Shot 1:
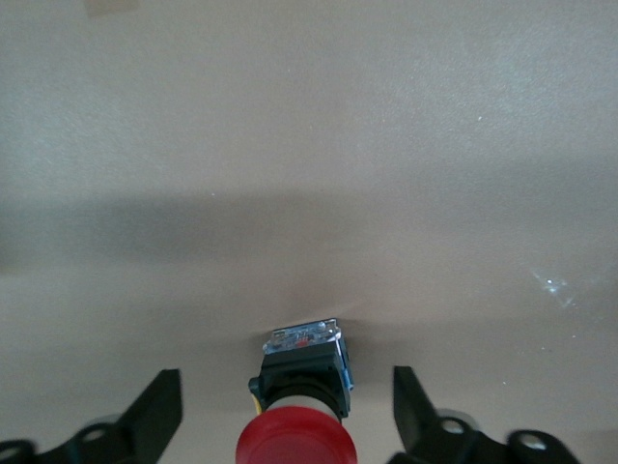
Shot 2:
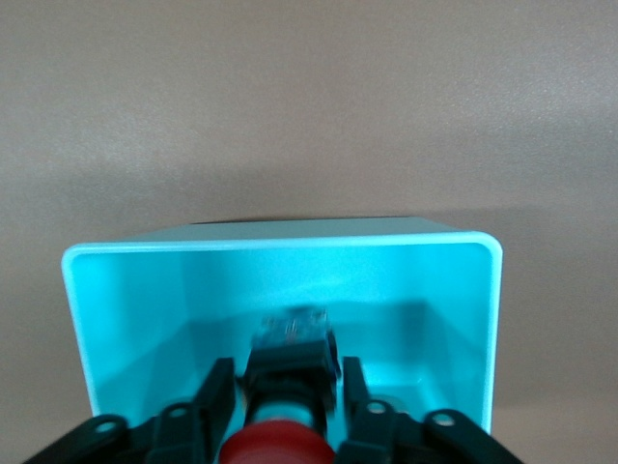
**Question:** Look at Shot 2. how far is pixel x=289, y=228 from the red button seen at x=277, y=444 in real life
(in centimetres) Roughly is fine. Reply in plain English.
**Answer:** The distance is about 8 centimetres.

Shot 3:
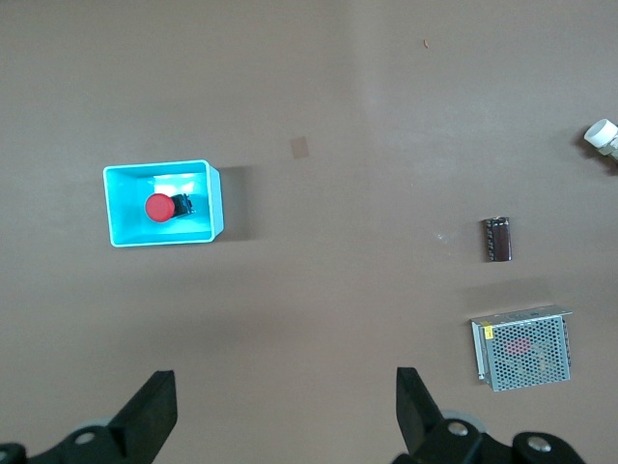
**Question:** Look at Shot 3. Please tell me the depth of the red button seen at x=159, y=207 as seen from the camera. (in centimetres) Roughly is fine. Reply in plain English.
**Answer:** About 49 centimetres.

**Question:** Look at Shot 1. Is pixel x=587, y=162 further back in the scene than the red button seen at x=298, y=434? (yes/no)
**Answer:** yes

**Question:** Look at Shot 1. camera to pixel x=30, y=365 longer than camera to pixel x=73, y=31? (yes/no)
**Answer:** yes

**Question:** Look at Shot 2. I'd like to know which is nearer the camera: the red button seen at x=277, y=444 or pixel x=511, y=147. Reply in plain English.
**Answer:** The closer one is the red button seen at x=277, y=444.

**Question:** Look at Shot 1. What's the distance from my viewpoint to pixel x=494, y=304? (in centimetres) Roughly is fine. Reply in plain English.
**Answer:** Roughly 18 centimetres from the viewpoint.

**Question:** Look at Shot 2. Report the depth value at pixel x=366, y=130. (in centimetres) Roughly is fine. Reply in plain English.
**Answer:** It's about 18 centimetres away.

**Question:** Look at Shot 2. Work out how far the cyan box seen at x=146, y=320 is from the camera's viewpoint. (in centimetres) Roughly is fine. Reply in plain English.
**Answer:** I'd say 17 centimetres.

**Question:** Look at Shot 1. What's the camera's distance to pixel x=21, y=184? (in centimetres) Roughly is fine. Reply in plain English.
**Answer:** Close to 17 centimetres.

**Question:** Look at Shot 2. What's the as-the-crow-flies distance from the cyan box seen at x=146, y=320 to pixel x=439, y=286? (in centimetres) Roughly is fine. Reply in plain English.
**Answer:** It comes to 13 centimetres.

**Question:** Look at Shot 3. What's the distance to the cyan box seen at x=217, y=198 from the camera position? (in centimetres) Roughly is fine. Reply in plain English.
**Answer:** About 54 centimetres from the camera.

